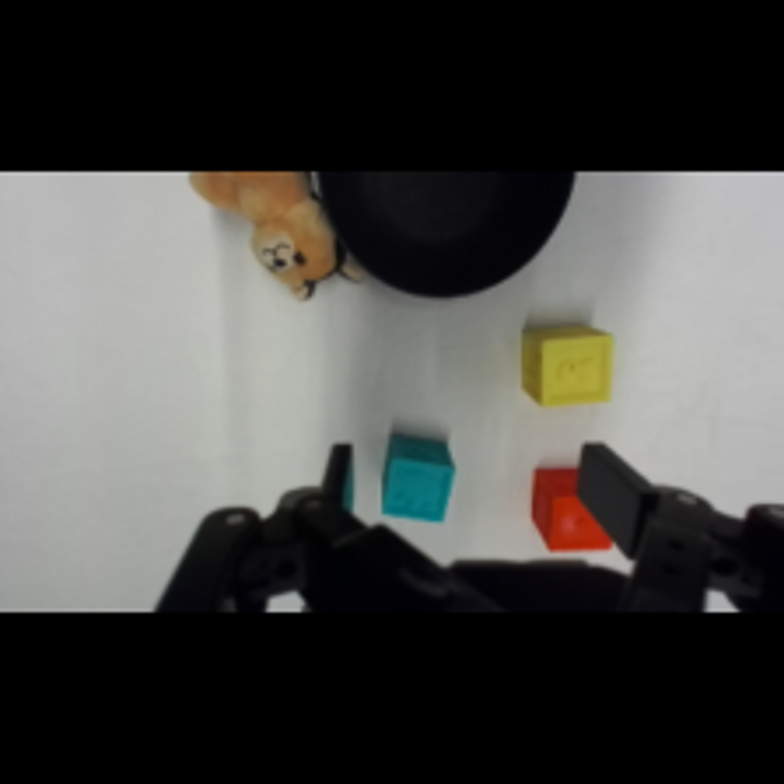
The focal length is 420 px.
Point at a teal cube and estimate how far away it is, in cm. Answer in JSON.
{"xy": [418, 474], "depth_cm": 36.9}
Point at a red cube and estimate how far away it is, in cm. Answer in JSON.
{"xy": [568, 509], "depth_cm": 37.3}
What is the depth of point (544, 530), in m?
0.396
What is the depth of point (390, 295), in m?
0.373
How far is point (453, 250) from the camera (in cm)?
35.5
